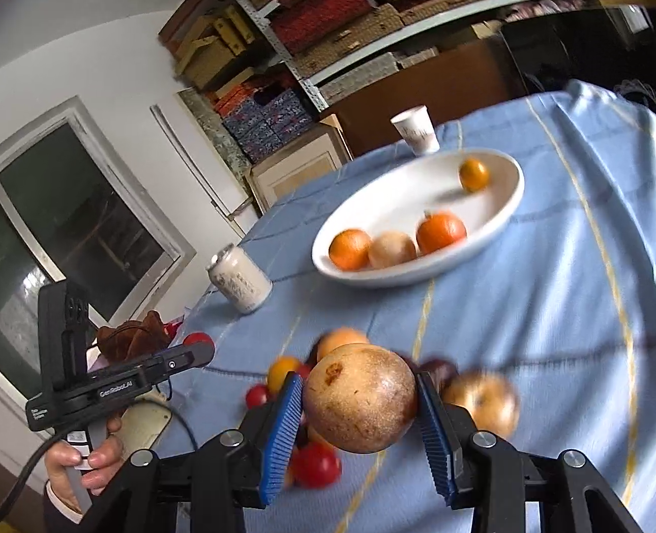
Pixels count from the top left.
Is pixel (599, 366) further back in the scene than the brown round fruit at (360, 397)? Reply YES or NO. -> YES
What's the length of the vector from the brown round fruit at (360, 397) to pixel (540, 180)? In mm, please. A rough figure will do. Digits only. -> 330
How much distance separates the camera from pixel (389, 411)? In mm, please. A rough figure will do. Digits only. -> 93
